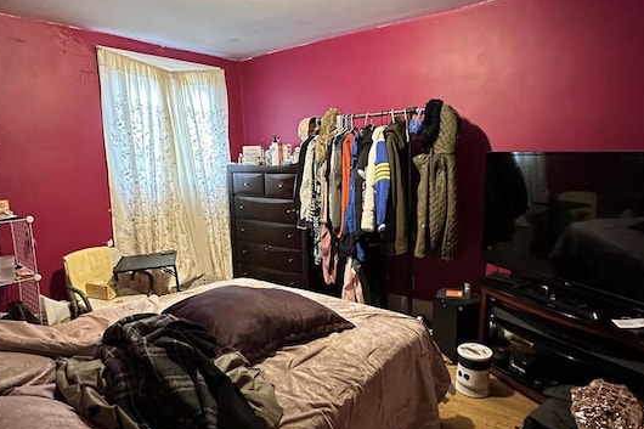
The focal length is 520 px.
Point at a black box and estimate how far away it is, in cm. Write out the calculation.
Pixel: (455, 321)
Edge pixels: (452, 361), (453, 288)
Size in the image = sqrt((453 - 452)^2 + (361 - 288)^2) = 73 px
Real size: about 40.4 cm
Distance = focal length * real size / size in the image = 520 * 40.4 / 73 = 287.8 cm
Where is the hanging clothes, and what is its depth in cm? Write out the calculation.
Pixel: (438, 186)
Edge pixels: (435, 254), (442, 103)
Size in the image = sqrt((442 - 435)^2 + (254 - 103)^2) = 151 px
Real size: about 86.1 cm
Distance = focal length * real size / size in the image = 520 * 86.1 / 151 = 296.5 cm
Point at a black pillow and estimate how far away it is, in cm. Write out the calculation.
Pixel: (259, 320)
Edge pixels: (167, 310), (351, 327)
Size in the image = sqrt((351 - 167)^2 + (327 - 310)^2) = 185 px
Real size: about 70.6 cm
Distance = focal length * real size / size in the image = 520 * 70.6 / 185 = 198.4 cm
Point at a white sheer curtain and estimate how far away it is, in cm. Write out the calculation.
Pixel: (168, 161)
Edge pixels: (141, 56), (190, 280)
Size in the image = sqrt((190 - 141)^2 + (280 - 56)^2) = 229 px
Real size: about 164.3 cm
Distance = focal length * real size / size in the image = 520 * 164.3 / 229 = 373.1 cm
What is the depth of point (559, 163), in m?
2.49
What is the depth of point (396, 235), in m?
3.08
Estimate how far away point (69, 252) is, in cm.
328.4
